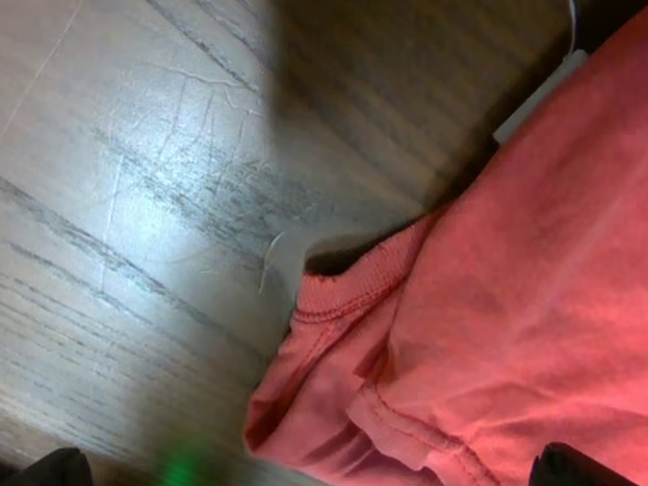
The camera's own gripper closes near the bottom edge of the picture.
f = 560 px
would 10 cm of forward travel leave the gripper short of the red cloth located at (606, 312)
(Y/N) N.
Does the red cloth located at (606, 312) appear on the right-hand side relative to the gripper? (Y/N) Y.
